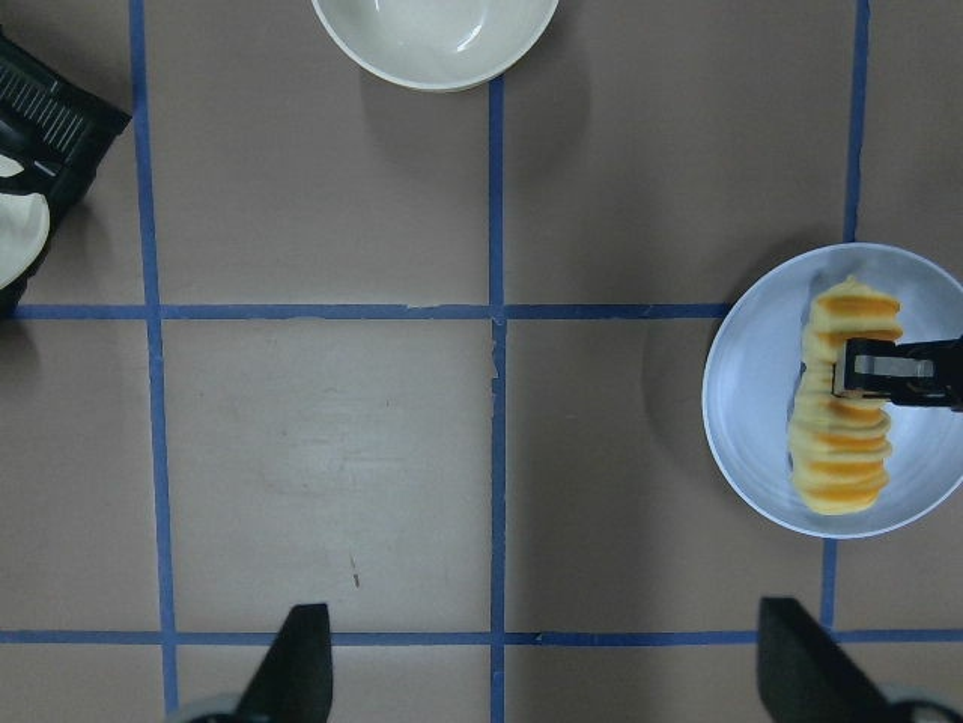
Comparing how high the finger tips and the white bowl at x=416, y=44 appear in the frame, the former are lower.
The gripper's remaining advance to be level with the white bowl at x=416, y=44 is 32 centimetres.
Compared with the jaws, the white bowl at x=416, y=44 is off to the left.
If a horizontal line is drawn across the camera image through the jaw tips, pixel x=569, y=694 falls below it.
